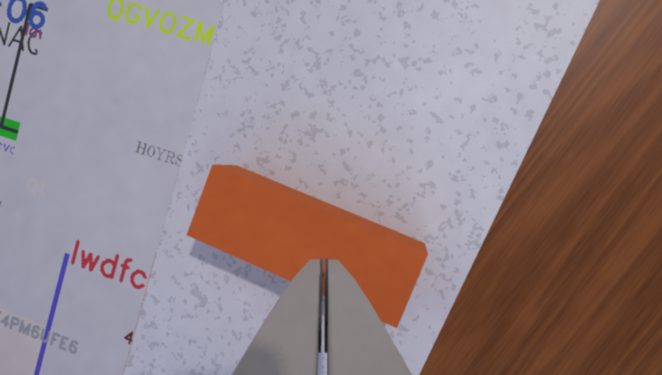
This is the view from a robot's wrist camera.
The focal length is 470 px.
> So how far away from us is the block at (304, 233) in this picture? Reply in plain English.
180mm.
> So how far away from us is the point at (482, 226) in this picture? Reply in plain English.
196mm.
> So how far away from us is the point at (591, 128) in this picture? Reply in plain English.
189mm.
